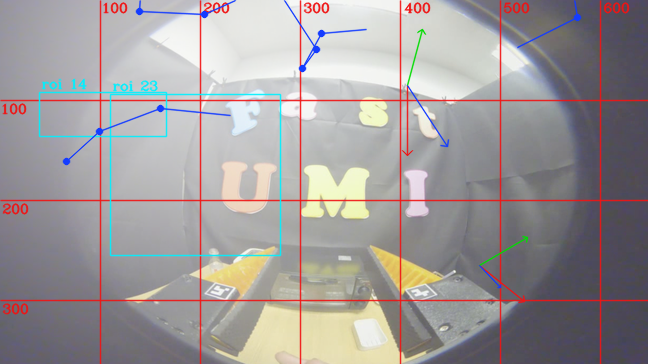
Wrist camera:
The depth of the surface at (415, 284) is 2.9 in.
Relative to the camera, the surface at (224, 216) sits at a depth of 30.8 in.
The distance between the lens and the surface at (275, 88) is 37.3 in.
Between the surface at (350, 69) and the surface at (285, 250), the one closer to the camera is the surface at (285, 250).
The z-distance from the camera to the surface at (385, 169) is 35.3 in.
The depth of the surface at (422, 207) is 32.8 in.
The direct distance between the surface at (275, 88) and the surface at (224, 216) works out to 38.3 in.
